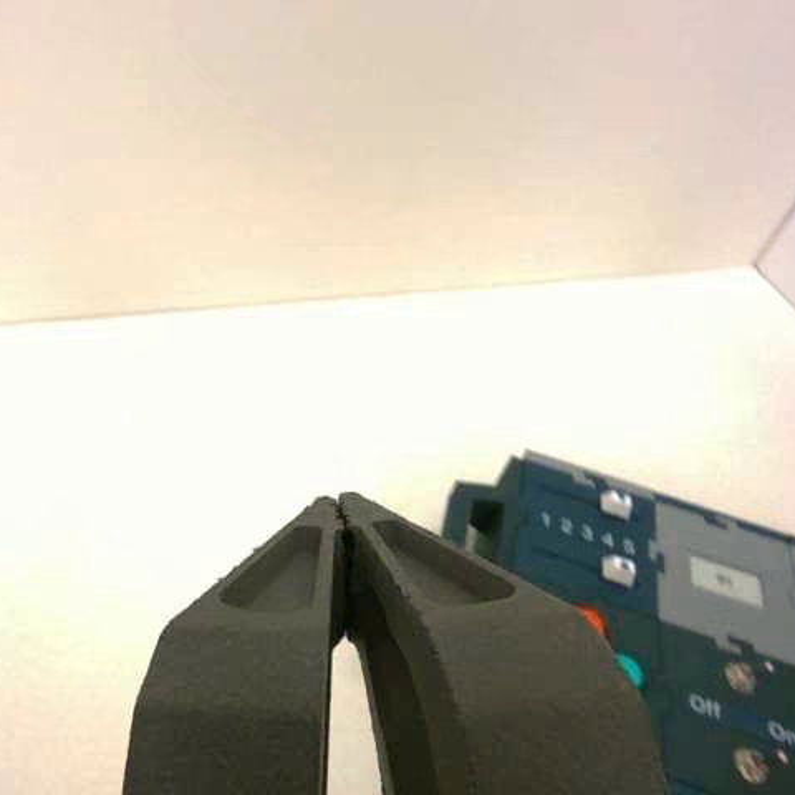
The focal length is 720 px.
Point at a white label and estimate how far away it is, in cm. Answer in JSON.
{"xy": [719, 578], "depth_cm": 49.4}
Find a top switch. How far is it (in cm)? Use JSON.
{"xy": [616, 504], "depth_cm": 51.4}
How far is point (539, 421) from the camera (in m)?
0.685
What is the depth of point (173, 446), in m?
0.611
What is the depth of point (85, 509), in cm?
56.0
